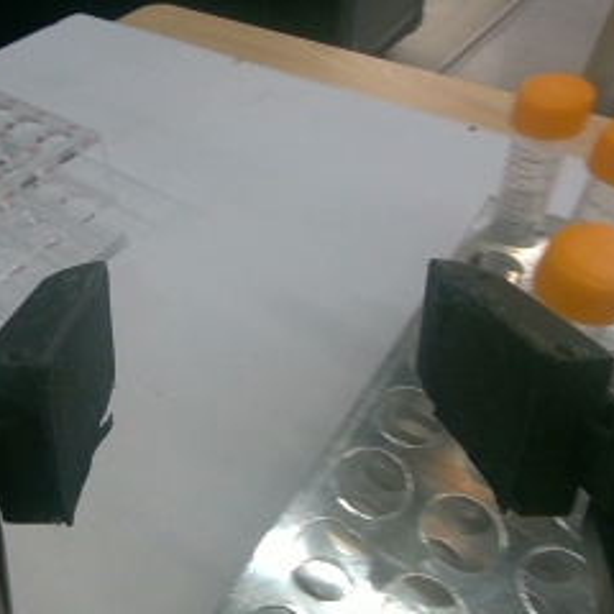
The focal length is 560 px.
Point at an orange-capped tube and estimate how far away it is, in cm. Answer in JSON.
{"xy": [553, 103], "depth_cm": 16.0}
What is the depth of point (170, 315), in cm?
28.3
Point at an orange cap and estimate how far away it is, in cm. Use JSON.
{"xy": [594, 275], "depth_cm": 11.0}
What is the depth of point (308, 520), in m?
0.137
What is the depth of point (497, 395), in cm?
8.1
